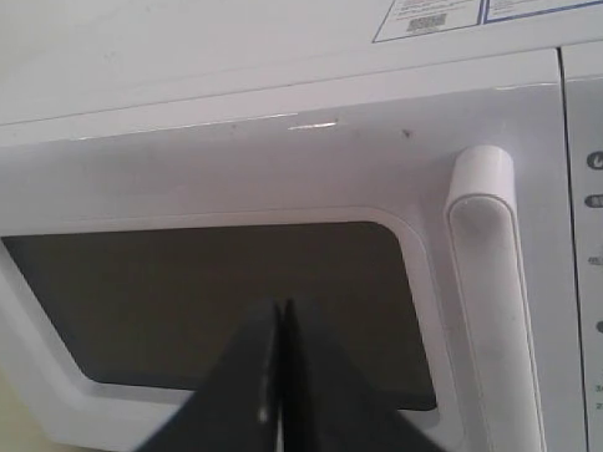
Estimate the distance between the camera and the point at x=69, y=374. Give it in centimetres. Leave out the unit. 40.0
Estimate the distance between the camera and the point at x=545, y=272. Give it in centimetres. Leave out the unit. 24.0
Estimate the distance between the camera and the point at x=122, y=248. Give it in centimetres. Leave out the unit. 31.3
